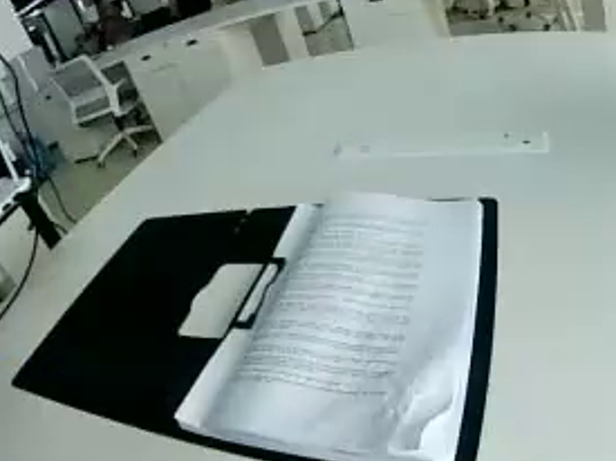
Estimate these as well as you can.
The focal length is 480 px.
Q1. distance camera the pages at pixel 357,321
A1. Around 0.383 m.

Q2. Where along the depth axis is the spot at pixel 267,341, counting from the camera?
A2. I'd estimate 0.389 m.

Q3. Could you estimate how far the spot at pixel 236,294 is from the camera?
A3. The spot at pixel 236,294 sits about 0.473 m away.

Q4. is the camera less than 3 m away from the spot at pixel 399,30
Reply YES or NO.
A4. YES.

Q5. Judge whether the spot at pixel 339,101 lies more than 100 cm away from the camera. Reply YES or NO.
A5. NO.

